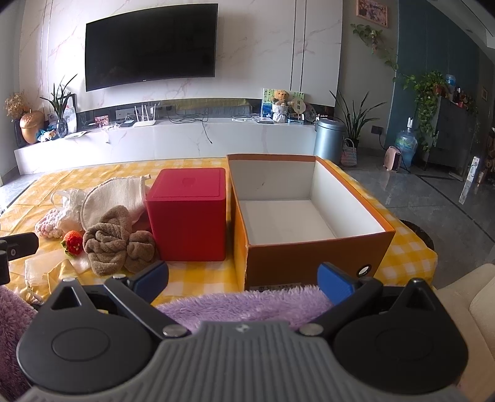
**If the camera pans left, does the red knitted strawberry at 73,242 leave the frame earlier or later than whatever is at the centre right now?**
later

**For someone looking through this camera's viewfinder, is the red knitted strawberry at 73,242 on their left or right?**
left

